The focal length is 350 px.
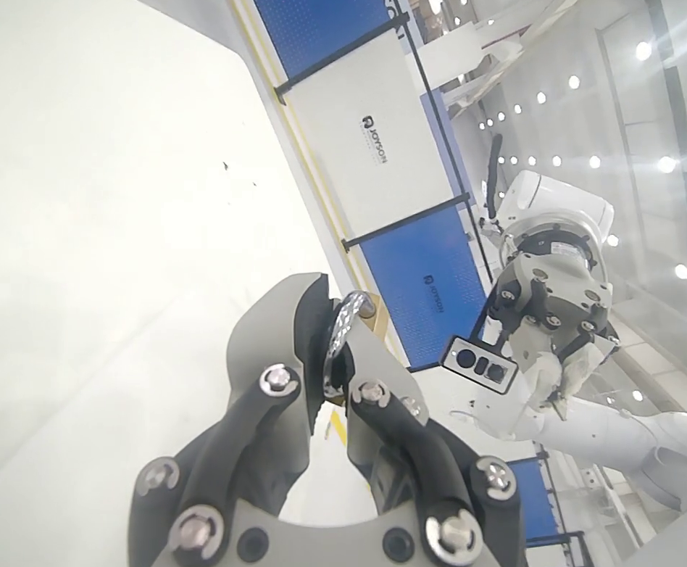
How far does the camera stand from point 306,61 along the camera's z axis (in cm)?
294.2

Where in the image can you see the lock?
[341, 326]

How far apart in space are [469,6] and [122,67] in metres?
7.04

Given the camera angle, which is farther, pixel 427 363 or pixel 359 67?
pixel 427 363

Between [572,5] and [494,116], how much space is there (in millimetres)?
2110

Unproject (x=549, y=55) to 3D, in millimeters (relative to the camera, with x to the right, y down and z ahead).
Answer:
(2858, -3160, 4860)

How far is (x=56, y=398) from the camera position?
0.613ft

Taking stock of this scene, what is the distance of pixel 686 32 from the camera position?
9.544 ft

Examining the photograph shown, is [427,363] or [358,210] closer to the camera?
[358,210]

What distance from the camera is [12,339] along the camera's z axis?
0.18m

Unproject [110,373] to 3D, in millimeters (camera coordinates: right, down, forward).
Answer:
(-158, 60, 223)

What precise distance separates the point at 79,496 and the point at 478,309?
11.571 feet

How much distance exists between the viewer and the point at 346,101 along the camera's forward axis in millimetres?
2986

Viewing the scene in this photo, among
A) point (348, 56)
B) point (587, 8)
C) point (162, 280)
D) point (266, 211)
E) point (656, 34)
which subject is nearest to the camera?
point (162, 280)

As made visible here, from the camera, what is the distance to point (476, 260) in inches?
127.89

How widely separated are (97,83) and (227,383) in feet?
0.97

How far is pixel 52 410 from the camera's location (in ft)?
0.60

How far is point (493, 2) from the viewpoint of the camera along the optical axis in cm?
523.4
